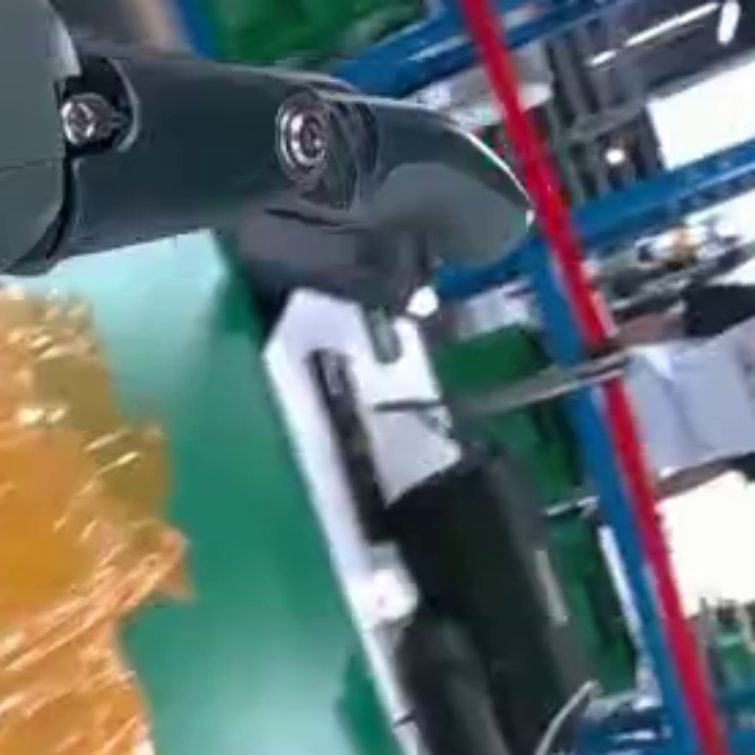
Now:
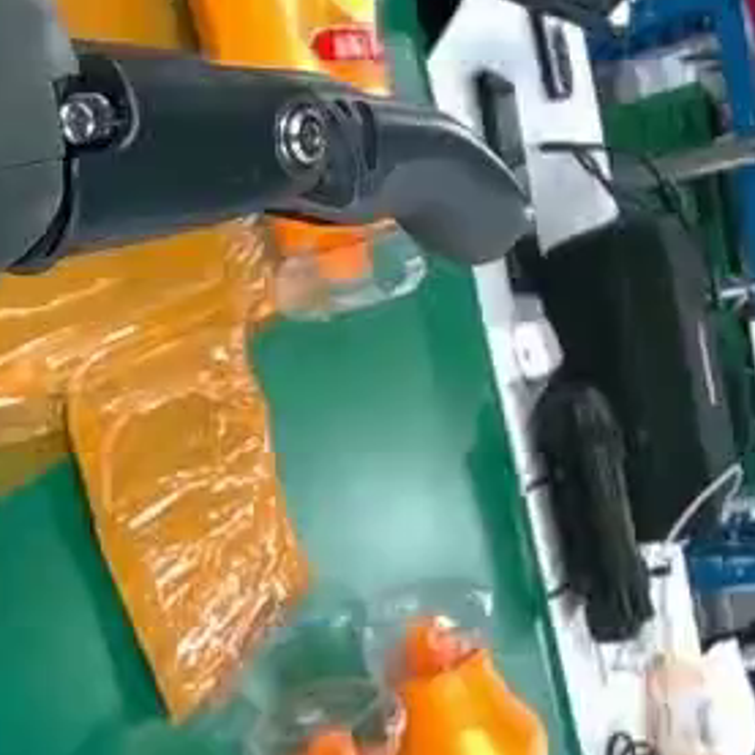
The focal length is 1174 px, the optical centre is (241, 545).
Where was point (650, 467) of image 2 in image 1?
[510, 692]
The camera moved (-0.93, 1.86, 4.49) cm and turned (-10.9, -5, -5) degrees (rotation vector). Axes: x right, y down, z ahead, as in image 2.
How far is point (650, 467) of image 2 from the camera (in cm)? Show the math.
In image 1: (510, 692)
Lens distortion: small
With the camera's turn undone = (510, 692) rotated by (10.9, 5, 5) degrees = (614, 497)
Shift in x = 614 - 650 = -36 px
Pixels from centre = 614 - 241 = 373 px
Depth = (focal length * move right - pixels from centre * move ahead) / shift = (1174 * (-0.93) - 373 * 4.49) / (-36) = (-1091.82 - 1674.77) / (-36) = -2766.59 / (-36) = 76.8 cm
